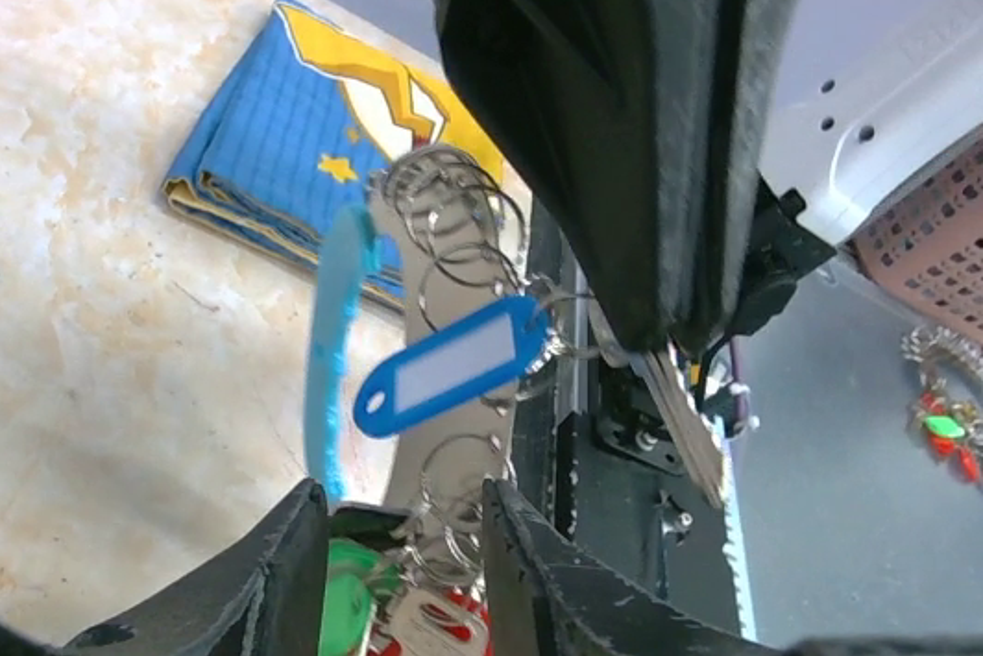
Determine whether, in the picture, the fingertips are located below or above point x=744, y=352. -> In the picture, the fingertips are below point x=744, y=352.
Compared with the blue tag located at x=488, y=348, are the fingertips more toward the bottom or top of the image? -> The fingertips are closer to the bottom edge than the blue tag located at x=488, y=348.
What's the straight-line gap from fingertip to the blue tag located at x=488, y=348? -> Looks like 36 mm.
